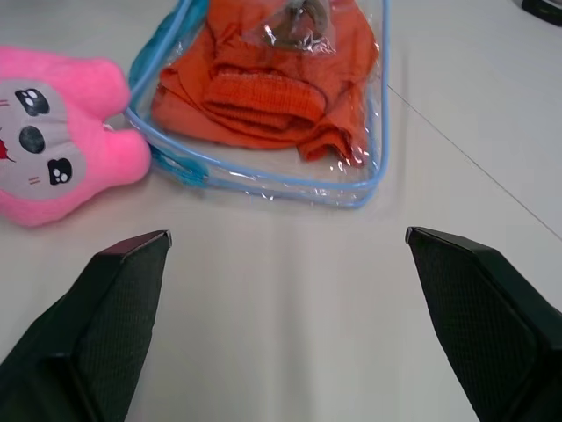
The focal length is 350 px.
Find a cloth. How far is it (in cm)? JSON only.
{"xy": [237, 92], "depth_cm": 26.1}
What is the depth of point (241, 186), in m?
0.250
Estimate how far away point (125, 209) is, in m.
0.238
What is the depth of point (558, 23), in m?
0.468
